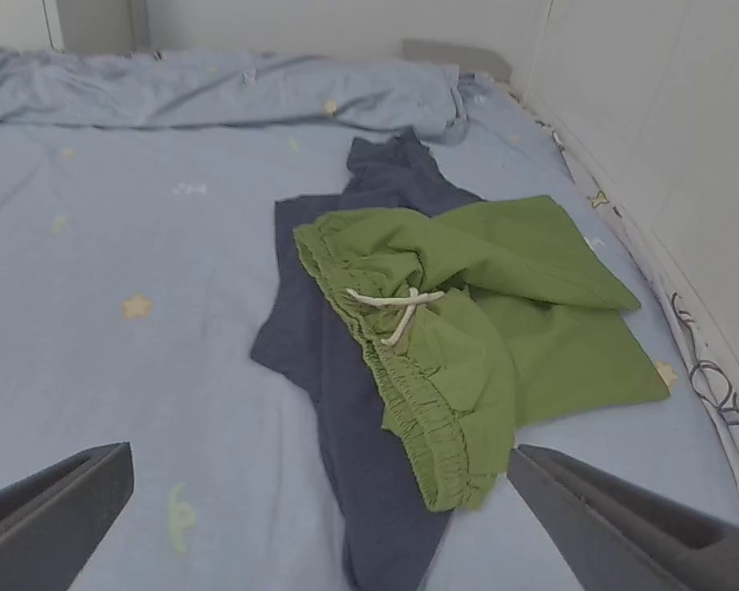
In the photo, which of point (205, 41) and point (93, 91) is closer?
point (93, 91)

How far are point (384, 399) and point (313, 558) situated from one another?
13.5 cm

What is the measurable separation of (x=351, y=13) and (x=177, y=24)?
758mm

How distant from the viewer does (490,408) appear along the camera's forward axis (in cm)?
31.7

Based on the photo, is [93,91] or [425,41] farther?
[425,41]

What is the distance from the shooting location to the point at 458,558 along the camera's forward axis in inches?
11.43

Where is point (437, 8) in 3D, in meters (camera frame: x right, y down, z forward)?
(0.295, -1.102, 1.396)

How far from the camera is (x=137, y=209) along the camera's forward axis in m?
0.523

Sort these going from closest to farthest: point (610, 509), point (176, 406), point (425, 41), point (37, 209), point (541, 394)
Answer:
1. point (610, 509)
2. point (176, 406)
3. point (541, 394)
4. point (37, 209)
5. point (425, 41)

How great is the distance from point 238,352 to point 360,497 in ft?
0.589

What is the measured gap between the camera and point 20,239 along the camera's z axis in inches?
17.42

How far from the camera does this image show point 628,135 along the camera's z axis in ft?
2.157

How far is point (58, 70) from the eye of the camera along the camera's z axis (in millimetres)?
750

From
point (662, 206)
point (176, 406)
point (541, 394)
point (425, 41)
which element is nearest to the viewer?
point (176, 406)

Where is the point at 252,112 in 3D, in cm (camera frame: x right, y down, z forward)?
(-22.3, -35.6, 73.8)

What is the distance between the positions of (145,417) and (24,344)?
0.557 feet

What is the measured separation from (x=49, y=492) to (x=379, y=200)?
1.791ft

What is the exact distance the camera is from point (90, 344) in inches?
14.22

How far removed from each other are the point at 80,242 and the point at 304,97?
0.521 m

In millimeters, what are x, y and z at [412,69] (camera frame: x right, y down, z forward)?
(110, -511, 872)

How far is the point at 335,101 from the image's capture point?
77.5 centimetres

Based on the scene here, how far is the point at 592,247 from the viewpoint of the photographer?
1.968ft

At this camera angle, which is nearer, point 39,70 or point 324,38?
point 39,70
